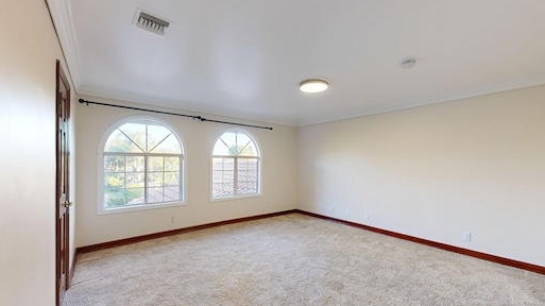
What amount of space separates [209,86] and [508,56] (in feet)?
11.1

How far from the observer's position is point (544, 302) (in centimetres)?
239

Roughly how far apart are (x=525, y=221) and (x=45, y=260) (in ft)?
16.0

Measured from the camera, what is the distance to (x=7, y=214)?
101 centimetres

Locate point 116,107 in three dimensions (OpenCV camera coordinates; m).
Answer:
(-2.41, -0.69, 4.00)

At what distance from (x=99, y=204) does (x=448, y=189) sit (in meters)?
5.26

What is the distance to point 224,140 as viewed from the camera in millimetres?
5413

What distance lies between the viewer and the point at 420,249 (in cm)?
385

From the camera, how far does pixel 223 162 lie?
5373 mm

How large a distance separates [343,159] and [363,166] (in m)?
0.50

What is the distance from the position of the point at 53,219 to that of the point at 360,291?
2758 mm

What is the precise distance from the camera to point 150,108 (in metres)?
4.35

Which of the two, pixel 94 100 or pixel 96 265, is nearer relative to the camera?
pixel 96 265

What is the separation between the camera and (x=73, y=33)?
2.20 metres

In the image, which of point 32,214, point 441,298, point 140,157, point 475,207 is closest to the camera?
point 32,214

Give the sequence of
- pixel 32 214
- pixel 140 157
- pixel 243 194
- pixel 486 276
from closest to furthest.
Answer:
1. pixel 32 214
2. pixel 486 276
3. pixel 140 157
4. pixel 243 194

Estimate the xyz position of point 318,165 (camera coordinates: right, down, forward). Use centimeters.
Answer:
(107, 30, 602)

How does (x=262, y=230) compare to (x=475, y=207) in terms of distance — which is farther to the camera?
(x=262, y=230)

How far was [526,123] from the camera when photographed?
10.6ft

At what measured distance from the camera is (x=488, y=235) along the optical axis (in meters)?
3.46

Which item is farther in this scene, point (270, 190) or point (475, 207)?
point (270, 190)

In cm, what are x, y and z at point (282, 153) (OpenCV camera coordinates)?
(23, 3, 633)

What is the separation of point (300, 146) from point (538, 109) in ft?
13.9
